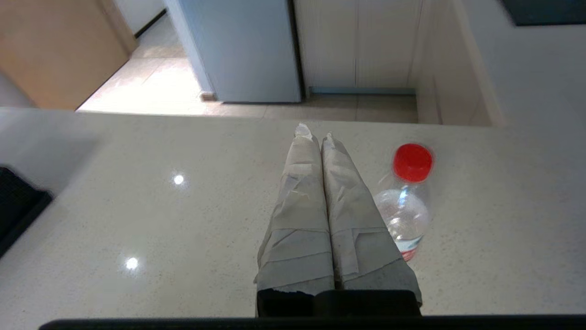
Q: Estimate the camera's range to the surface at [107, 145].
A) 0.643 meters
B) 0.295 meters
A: A
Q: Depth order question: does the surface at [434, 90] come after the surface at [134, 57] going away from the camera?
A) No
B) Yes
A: A
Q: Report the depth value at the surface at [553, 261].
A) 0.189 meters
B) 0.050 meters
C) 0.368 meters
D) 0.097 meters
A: C
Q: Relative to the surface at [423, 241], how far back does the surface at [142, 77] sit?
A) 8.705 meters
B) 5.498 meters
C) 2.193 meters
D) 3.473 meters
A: C
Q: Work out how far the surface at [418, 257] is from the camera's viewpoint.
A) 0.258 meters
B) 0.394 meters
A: B
